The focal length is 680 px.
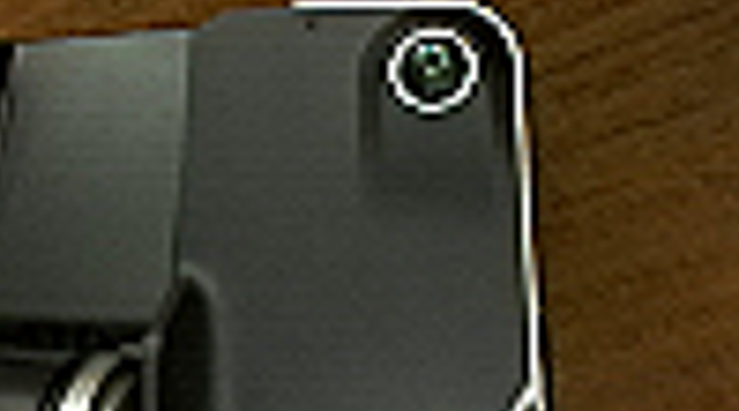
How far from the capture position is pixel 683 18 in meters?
0.659

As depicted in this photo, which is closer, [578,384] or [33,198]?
[33,198]

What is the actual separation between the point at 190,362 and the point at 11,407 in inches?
4.06

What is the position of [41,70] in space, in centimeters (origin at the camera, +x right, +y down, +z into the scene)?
(-26.3, -10.8, 51.0)

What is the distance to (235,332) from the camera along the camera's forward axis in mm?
413

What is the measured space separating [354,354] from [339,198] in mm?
96

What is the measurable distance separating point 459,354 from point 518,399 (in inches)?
1.56

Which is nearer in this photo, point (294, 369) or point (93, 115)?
point (294, 369)

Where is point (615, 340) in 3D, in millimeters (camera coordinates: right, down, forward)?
(223, 123, 655)

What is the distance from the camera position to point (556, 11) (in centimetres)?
67.2

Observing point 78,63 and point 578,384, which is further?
point 578,384

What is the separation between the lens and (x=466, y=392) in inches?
15.75

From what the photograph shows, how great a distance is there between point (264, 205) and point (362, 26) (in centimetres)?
13.4

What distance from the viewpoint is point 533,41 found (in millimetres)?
672

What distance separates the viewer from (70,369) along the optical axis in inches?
14.04

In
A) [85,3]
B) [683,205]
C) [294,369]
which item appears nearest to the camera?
[294,369]

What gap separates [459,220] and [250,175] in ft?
0.442

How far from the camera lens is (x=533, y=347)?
401mm

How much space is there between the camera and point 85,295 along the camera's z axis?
46.3cm

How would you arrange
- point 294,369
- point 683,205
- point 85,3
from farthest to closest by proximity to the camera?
point 85,3 > point 683,205 > point 294,369

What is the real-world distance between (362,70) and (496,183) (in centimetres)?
11.1

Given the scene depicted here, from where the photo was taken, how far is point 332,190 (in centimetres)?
42.6

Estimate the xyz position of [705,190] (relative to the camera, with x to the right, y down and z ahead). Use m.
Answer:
(0.301, -0.015, 0.651)
